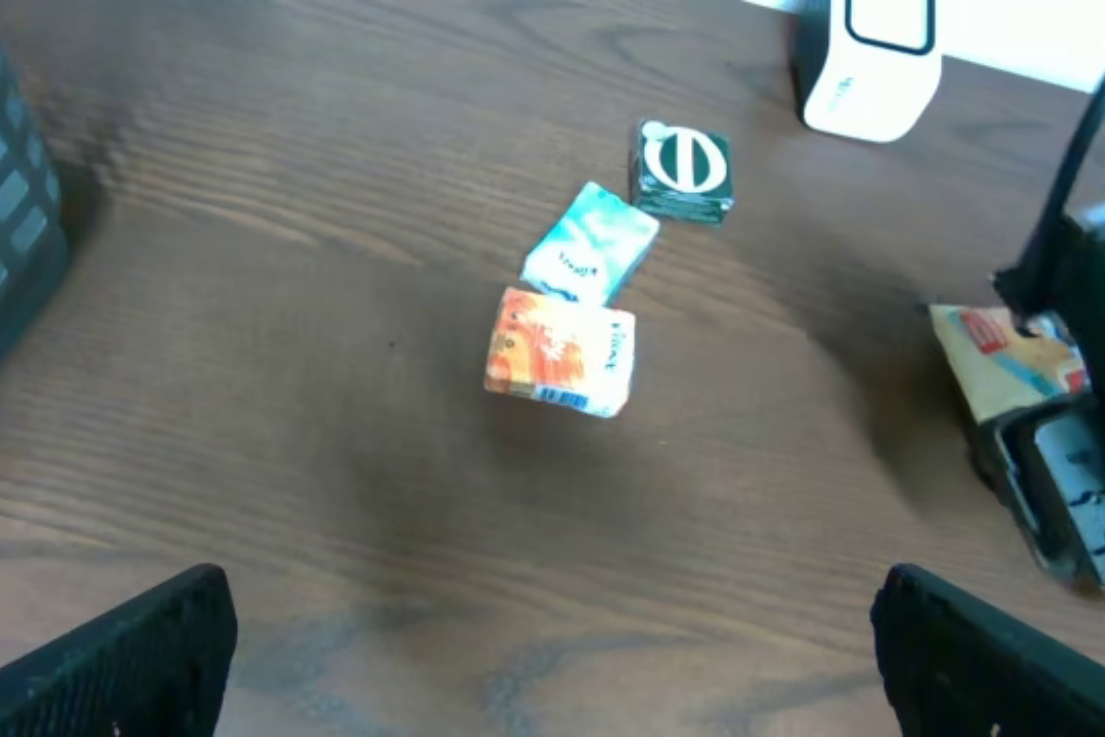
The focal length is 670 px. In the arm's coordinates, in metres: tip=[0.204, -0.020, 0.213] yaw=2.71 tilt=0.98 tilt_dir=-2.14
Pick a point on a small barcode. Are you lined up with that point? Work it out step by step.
Small barcode: at (573, 400)
Going straight down, the gripper lands at: (441, 693)
Gap right in the image ≈ 0.055 m
Gap up in the image ≈ 0.139 m
Image right, in the arm's axes = (cos(yaw), sin(yaw)) = (cos(2.71), sin(2.71)) = (-0.908, 0.418)
Image up, in the arm's axes = (-sin(yaw), cos(yaw)) = (-0.418, -0.908)
Move = gap right × image right + gap up × image up = 0.055 × (-0.908, 0.418) + 0.139 × (-0.418, -0.908) = (-0.108, -0.103) m
Target = tip + move = (0.204, -0.020) + (-0.108, -0.103) = (0.096, -0.123) m
Distance to move = √((-0.108)² + (-0.103)²) = 0.149 m
Lined up (within 0.02 m)? 0.149 ≥ 0.02, so no
